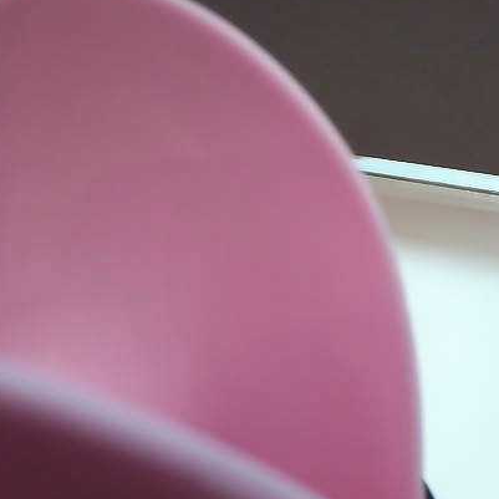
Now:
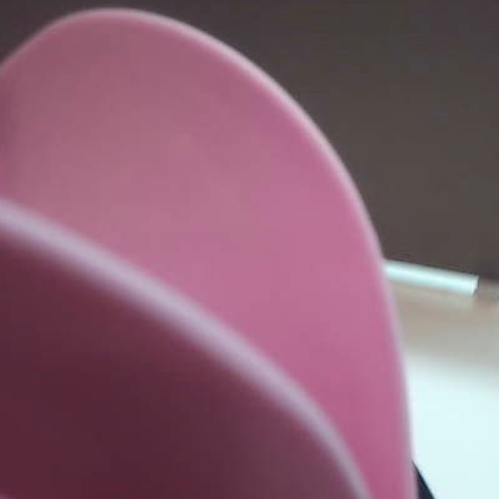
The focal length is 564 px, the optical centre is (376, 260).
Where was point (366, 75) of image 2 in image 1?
out of view
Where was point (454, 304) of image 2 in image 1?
[494, 205]
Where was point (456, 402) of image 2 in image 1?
[496, 303]
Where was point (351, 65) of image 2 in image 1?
out of view
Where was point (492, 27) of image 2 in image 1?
out of view
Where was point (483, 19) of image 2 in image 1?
out of view
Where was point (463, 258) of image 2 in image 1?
out of view
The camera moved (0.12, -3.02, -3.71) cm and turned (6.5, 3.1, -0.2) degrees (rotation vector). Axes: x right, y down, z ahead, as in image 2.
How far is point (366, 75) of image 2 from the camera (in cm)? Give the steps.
In image 1: out of view, so can't triangulate
Depth ≈ 43.5 cm
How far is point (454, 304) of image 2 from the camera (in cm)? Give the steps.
In image 1: (494, 205)
Lens distortion: small
Corrected for the turn = (494, 205) rotated by (-6.5, -3.1, 0.2) degrees = (462, 270)
Disparity in y = 270 - 304 = -34 px
Pixels from centre = 270 - 260 = 10 px
Depth = (focal length × move down - pixels from centre × move ahead) / disparity = (564 × (-3.02) - 10 × (-3.71)) / (-34) = (-1703.28 - (-37.1)) / (-34) = -1666.18 / (-34) = 49.0 cm
